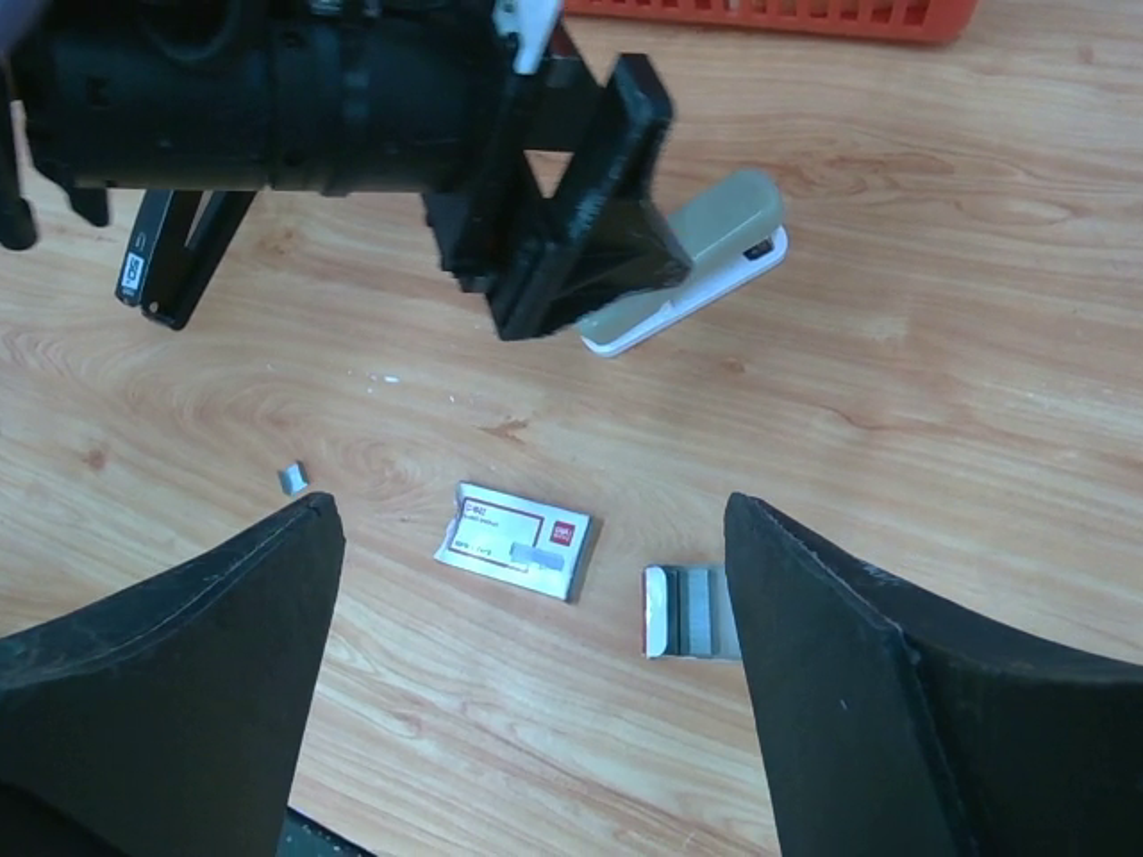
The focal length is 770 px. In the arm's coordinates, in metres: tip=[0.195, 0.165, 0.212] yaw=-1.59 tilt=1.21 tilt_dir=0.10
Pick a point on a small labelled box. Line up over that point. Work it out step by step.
Small labelled box: pixel (515, 541)
Going straight down, the gripper lands at: (659, 603)
Error right in the image ~ -0.064 m
Error up in the image ~ 0.029 m
Image right, in the arm's axes = (cos(yaw), sin(yaw)) = (cos(-1.59), sin(-1.59)) = (-0.019, -1.000)
Image up, in the arm's axes = (-sin(yaw), cos(yaw)) = (1.000, -0.019)
Move = error right * image right + error up * image up = -0.064 * (-0.019, -1.000) + 0.029 * (1.000, -0.019) = (0.030, 0.063) m
New position = tip + move = (0.195, 0.165) + (0.030, 0.063) = (0.225, 0.228) m
Distance to move = sqrt(0.030**2 + 0.063**2) = 0.070 m
Lined up to begin with (within 0.02 m)? 0.070 >= 0.02, so no
